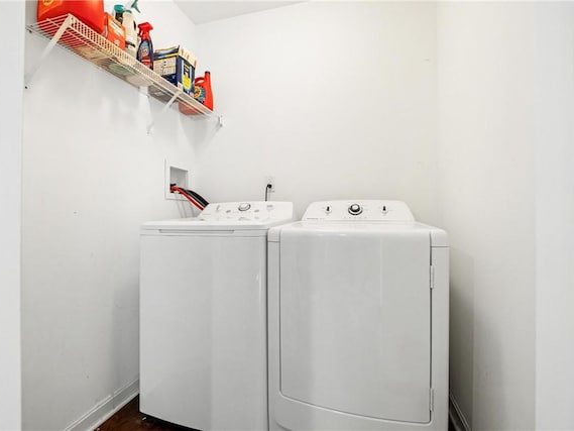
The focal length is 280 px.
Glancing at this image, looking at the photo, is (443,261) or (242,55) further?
(242,55)

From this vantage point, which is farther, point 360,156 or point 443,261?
point 360,156

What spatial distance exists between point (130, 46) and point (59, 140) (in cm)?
54

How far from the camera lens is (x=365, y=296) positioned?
100 cm

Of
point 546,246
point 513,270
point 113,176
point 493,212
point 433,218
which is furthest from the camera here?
point 433,218

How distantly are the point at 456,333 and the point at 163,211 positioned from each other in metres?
1.72

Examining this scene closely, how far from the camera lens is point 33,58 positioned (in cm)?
98

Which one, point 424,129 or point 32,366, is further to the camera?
point 424,129

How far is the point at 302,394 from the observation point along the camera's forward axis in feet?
3.50

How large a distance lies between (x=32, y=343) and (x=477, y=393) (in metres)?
1.67

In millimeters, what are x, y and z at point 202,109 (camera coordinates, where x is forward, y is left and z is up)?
(1835, 573, 710)

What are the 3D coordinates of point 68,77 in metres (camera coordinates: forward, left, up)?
(1.11, 0.91, 0.57)

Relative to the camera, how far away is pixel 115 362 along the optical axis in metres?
1.34

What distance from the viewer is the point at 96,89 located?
124cm

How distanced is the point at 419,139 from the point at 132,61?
1607 millimetres

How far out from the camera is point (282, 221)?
1.38 meters

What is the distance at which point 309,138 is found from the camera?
73.6 inches

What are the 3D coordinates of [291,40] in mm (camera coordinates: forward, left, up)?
(1910, -23, 1201)

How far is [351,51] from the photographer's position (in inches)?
71.5

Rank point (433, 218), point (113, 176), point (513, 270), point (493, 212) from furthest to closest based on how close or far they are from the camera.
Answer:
point (433, 218), point (113, 176), point (493, 212), point (513, 270)

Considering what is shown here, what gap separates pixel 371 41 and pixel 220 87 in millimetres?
1073

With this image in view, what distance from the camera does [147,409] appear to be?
1221mm

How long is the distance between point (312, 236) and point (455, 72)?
108 cm
